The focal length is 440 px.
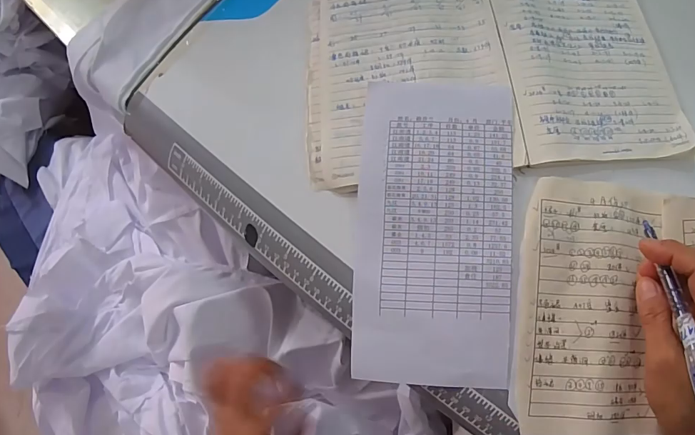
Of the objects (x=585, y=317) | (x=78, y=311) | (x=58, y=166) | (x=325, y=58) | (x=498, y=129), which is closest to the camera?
(x=585, y=317)

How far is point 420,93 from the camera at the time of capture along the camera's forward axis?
0.995ft

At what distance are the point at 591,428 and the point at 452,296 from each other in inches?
4.96

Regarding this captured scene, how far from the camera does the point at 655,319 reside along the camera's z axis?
0.20m

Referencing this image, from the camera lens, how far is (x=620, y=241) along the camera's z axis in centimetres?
24.9

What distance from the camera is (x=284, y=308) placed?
437 mm

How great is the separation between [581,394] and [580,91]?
0.21 metres

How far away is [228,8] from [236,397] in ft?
1.14

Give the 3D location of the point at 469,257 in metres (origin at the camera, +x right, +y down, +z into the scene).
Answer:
(0.078, 0.025, 0.274)

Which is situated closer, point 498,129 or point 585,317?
point 585,317

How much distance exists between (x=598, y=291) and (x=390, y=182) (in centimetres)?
15.4

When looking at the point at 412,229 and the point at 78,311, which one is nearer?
the point at 412,229

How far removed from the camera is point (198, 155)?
0.34 m

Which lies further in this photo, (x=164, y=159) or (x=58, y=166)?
(x=58, y=166)

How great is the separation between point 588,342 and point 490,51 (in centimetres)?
21.9

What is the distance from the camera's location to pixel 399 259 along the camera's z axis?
28.5cm

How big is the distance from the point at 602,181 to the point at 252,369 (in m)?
0.30

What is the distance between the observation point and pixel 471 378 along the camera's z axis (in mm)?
257

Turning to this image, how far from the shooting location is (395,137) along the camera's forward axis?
297mm

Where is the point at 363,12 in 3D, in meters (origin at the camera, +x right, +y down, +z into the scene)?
(0.008, -0.168, 0.336)

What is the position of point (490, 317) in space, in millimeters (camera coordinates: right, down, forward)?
(89, 62, 262)

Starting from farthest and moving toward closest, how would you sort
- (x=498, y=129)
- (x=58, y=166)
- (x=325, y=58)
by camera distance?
(x=58, y=166) → (x=325, y=58) → (x=498, y=129)

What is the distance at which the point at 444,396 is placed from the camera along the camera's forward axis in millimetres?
267
